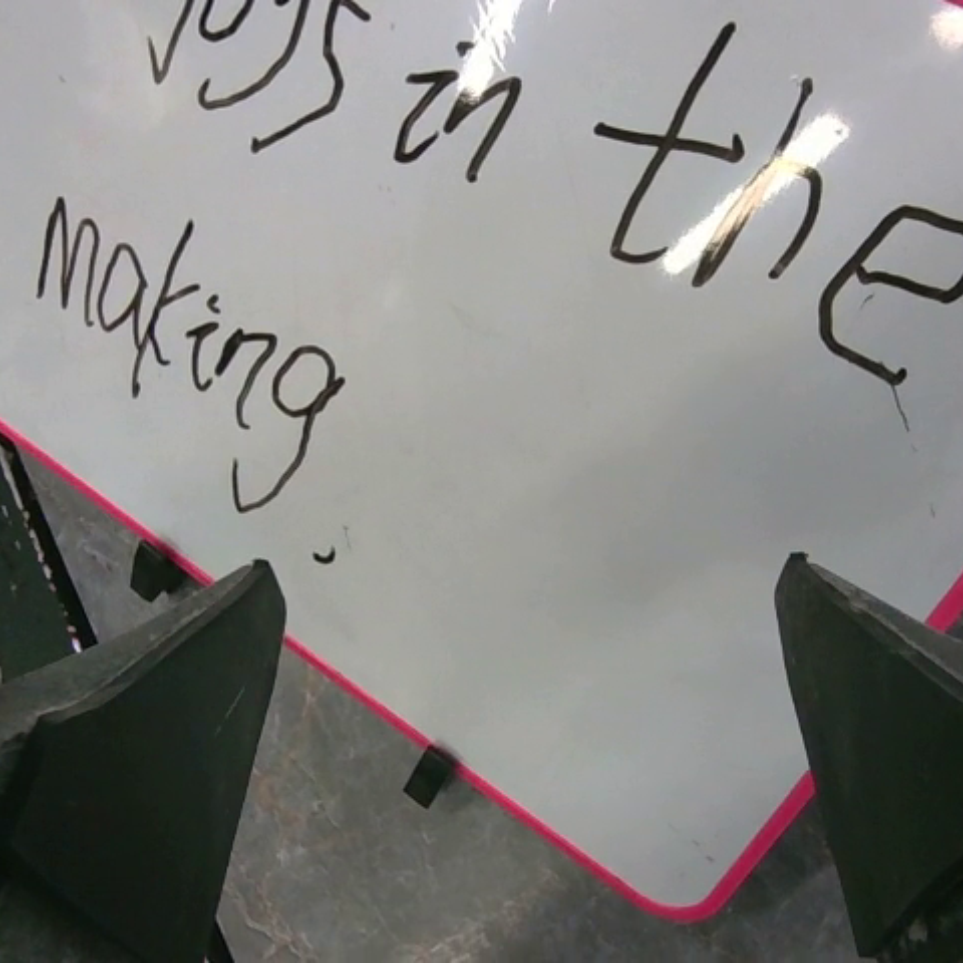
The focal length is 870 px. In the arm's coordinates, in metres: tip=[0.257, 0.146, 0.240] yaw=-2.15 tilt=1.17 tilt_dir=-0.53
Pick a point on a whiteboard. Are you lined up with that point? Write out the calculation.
Whiteboard: at (582, 301)
Spot straight below the gripper: (584, 655)
Offset right in the image ≈ 0.005 m
Offset up in the image ≈ 0.094 m
Image right, in the arm's axes = (cos(yaw), sin(yaw)) = (cos(-2.15), sin(-2.15)) = (-0.547, -0.837)
Image up, in the arm's axes = (-sin(yaw), cos(yaw)) = (0.837, -0.547)
Move = offset right × image right + offset up × image up = 0.005 × (-0.547, -0.837) + 0.094 × (0.837, -0.547) = (0.076, -0.056) m
New position = tip + move = (0.257, 0.146) + (0.076, -0.056) = (0.333, 0.090) m
Distance to move = √(0.076² + (-0.056)²) = 0.094 m
Lined up (within 0.02 m)? 0.094 ≥ 0.02, so no
